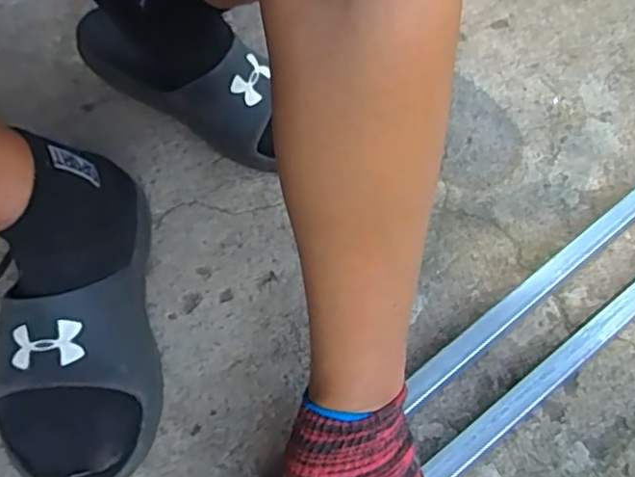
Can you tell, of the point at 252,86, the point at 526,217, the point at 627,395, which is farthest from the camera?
the point at 252,86

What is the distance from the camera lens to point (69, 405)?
456 millimetres

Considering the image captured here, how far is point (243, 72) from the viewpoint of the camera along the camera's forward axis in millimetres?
583

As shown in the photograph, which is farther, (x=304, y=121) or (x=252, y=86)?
(x=252, y=86)

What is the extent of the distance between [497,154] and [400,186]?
13.27 inches

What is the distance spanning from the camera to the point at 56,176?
1.517 ft

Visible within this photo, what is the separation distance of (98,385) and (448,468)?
251 millimetres

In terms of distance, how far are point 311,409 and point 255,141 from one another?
29.7 centimetres

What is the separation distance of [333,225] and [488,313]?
0.230m

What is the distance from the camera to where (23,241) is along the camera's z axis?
1.564 ft

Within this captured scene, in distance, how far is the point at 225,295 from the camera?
534mm

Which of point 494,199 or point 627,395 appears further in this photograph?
point 494,199

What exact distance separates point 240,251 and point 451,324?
0.201m

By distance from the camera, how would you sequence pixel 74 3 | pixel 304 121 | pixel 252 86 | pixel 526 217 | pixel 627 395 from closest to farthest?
pixel 304 121, pixel 627 395, pixel 526 217, pixel 252 86, pixel 74 3

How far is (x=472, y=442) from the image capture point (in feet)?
1.339

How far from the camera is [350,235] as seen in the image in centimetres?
28.9

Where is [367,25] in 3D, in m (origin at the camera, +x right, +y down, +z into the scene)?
(0.021, -0.084, 0.228)

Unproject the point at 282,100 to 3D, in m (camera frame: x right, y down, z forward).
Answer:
(-0.014, -0.063, 0.274)

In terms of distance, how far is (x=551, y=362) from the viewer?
42.8 centimetres

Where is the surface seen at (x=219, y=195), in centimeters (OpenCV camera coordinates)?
(-8.9, -4.3, 59.5)

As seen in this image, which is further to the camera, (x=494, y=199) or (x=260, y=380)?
(x=494, y=199)

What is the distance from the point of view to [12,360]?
18.44 inches

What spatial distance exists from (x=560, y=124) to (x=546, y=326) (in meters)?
0.230
